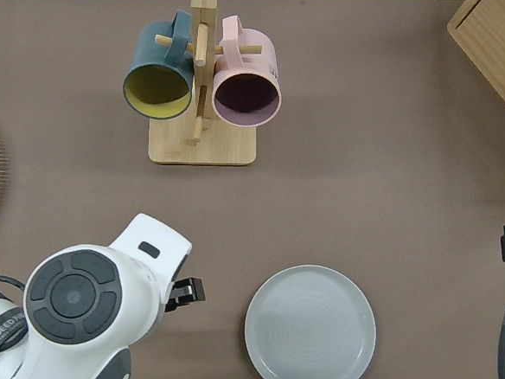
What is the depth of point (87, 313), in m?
0.423
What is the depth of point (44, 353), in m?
0.426
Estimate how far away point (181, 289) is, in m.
0.670
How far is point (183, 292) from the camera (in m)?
0.669
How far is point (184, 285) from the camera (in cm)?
67.1
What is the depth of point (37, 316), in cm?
42.1
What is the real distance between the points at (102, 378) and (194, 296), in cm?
22.0
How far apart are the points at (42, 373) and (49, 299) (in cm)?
5.5
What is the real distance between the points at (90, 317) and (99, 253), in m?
0.049
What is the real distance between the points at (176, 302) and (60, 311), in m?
0.291
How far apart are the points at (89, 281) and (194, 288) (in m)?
0.258
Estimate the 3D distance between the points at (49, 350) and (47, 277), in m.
0.052
